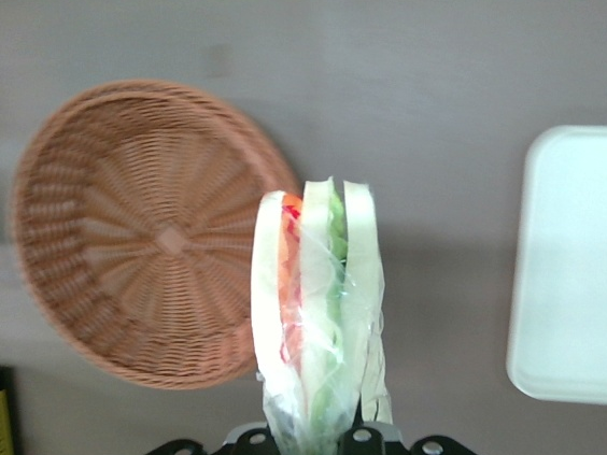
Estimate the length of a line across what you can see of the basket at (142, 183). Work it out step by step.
Real size ≈ 28.6 cm
Edge pixels: (111, 372), (180, 85)
Apparent size = sqrt((180 - 111)^2 + (372 - 85)^2) = 295 px
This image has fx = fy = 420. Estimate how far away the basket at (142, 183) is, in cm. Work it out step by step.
Distance = focal length * real size / apparent size = 420 * 28.6 / 295 = 40.7 cm
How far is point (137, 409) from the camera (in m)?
0.49
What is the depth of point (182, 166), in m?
0.41
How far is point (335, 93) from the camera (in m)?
0.39
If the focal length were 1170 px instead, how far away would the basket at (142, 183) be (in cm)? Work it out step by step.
Distance = focal length * real size / apparent size = 1170 * 28.6 / 295 = 113.4 cm
